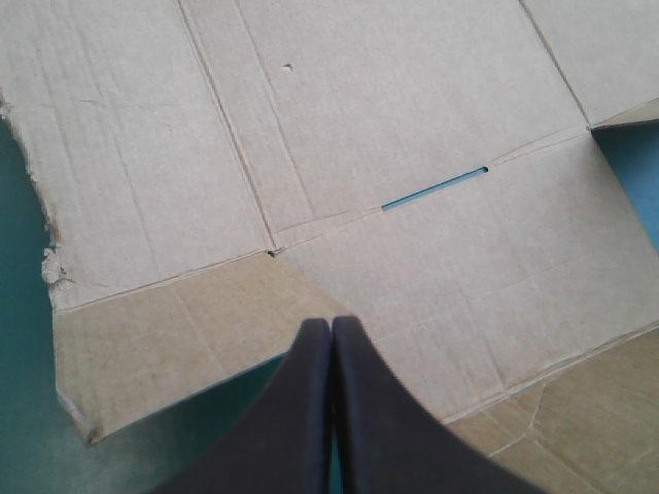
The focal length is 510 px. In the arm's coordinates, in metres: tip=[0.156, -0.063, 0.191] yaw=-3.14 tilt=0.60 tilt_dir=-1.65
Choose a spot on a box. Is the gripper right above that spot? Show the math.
Box: at (310, 185)
Spot straight below the gripper: (316, 348)
Gap right in the image ≈ -0.001 m
Gap up in the image ≈ 0.080 m
Image right, in the arm's axes = (cos(yaw), sin(yaw)) = (cos(-3.14), sin(-3.14)) = (-1.000, -0.002)
Image up, in the arm's axes = (-sin(yaw), cos(yaw)) = (0.002, -1.000)
Move = gap right * image right + gap up * image up = -0.001 * (-1.000, -0.002) + 0.080 * (0.002, -1.000) = (0.001, -0.080) m
Target = tip + move = (0.156, -0.063) + (0.001, -0.080) = (0.157, -0.143) m
Length of the move = sqrt(0.001^2 + (-0.080)^2) = 0.080 m
Lined up (within 0.02 m)? 0.080 >= 0.02, so no
